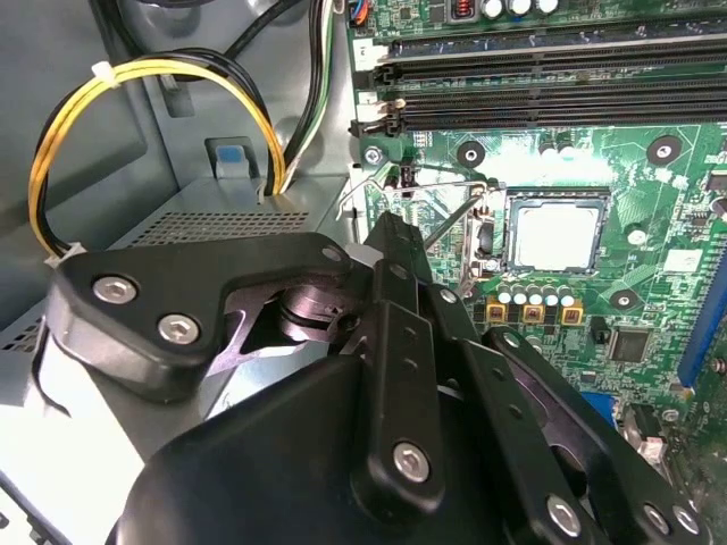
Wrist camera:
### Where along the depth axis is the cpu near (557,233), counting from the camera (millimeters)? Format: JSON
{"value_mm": 202}

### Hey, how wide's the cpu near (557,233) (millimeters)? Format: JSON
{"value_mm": 40}

